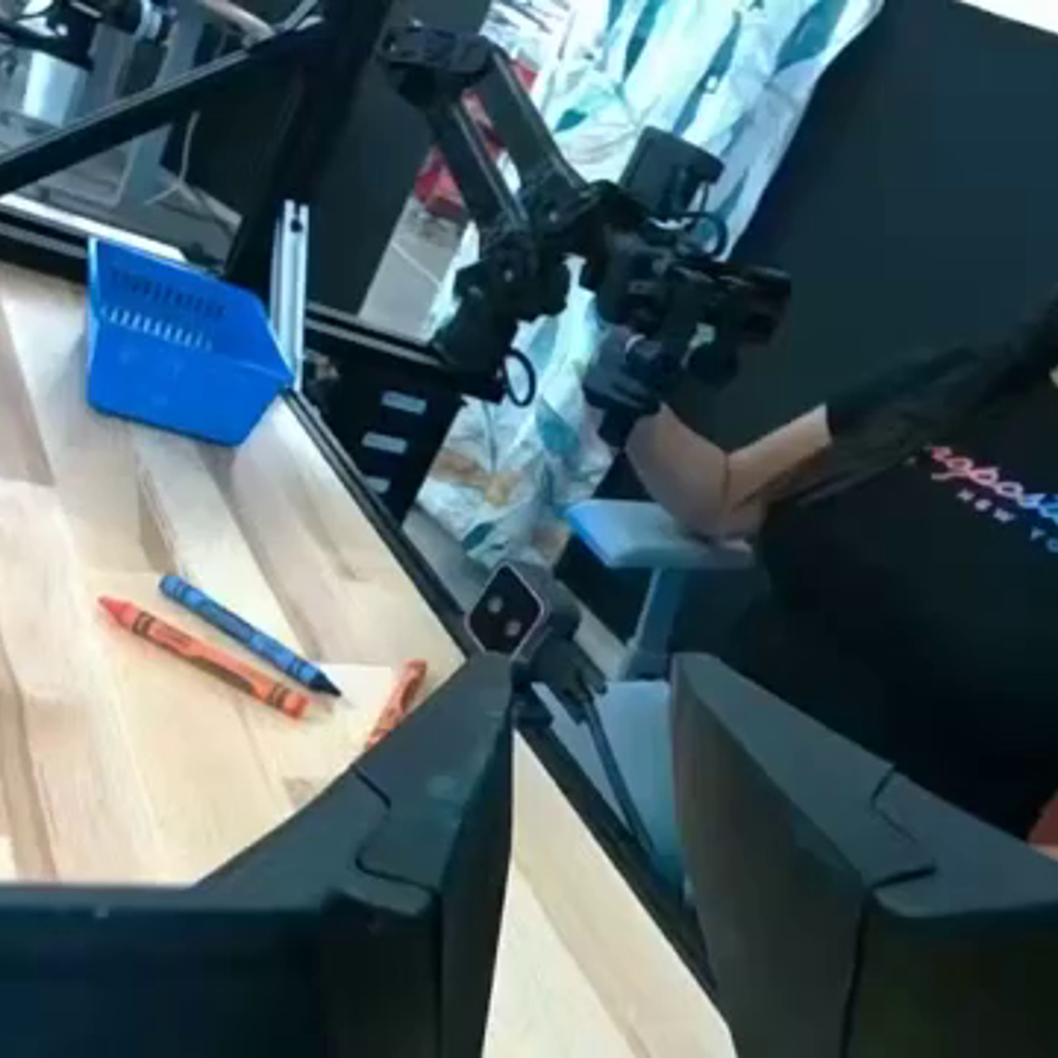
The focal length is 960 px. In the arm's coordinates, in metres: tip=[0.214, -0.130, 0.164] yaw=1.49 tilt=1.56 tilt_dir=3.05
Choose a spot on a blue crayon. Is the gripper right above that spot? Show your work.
Blue crayon: pixel (177, 589)
Going straight down, the gripper lands: below the image
Error right in the image ≈ -0.095 m
Error up in the image ≈ 0.285 m
Image right, in the arm's axes = (cos(yaw), sin(yaw)) = (cos(1.49), sin(1.49)) = (0.081, 0.997)
Image up, in the arm's axes = (-sin(yaw), cos(yaw)) = (-0.997, 0.081)
Move = error right × image right + error up × image up = -0.095 × (0.081, 0.997) + 0.285 × (-0.997, 0.081) = (-0.292, -0.072) m
Target = tip + move = (0.214, -0.130) + (-0.292, -0.072) = (-0.078, -0.202) m
Distance to move = √((-0.292)² + (-0.072)²) = 0.301 m
Lined up (within 0.02 m)? 0.301 ≥ 0.02, so no
